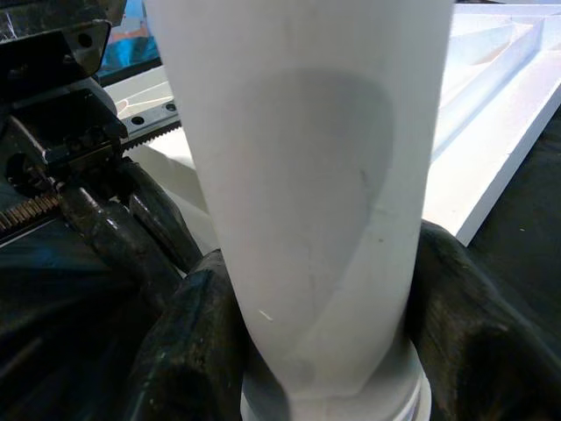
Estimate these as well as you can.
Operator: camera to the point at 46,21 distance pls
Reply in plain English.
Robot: The depth is 9.8 cm.
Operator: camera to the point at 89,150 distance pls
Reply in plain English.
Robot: The depth is 12.2 cm.
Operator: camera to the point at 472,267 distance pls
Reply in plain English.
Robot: The depth is 6.1 cm.
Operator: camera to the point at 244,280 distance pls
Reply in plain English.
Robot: The depth is 6.1 cm.
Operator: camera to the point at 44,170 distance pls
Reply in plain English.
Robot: The depth is 11.5 cm.
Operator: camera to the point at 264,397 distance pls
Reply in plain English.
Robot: The depth is 7.4 cm.
